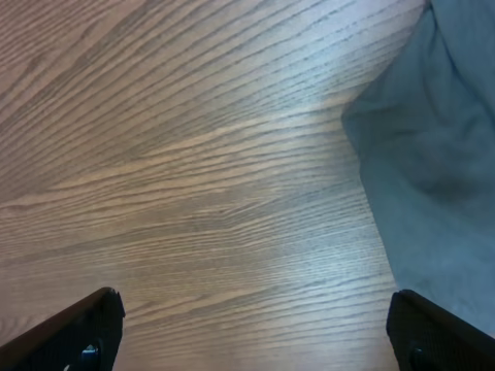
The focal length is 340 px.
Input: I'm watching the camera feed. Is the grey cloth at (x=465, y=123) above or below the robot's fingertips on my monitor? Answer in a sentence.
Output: The grey cloth at (x=465, y=123) appears above the robot's fingertips in the image.
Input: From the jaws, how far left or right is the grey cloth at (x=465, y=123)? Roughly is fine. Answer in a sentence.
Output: That's 137 mm to the right.
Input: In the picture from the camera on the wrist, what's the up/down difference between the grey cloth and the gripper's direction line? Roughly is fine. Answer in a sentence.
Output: Jog 17 mm up.
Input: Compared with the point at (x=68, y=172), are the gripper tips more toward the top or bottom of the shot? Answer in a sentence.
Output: The gripper tips are closer to the bottom edge than the point at (x=68, y=172).
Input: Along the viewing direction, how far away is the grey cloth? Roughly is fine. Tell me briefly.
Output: Estimated at 218 mm.
